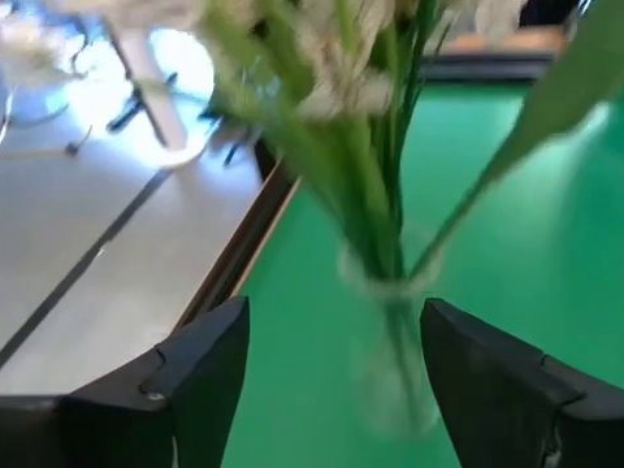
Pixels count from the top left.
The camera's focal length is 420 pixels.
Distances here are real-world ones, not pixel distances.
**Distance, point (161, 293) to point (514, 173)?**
58 inches

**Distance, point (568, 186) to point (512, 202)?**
2 inches

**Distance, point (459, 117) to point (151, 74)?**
73 inches

